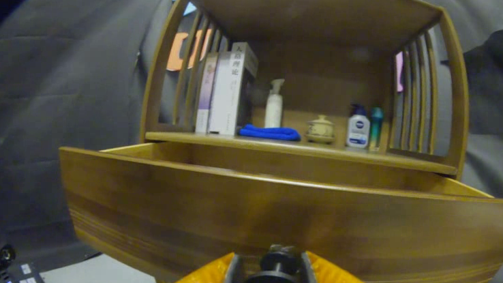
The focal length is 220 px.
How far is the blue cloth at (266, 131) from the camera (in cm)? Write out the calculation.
Actual size ~ 13.9 cm
Endpoints: (240, 129), (299, 135)
Size in the image = sqrt((299 - 240)**2 + (135 - 129)**2) = 59 px
Depth = focal length * actual size / size in the image = 220 * 13.9 / 59 = 51.8 cm
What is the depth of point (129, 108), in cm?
100.7
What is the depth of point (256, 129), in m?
0.513
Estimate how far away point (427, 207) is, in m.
0.136
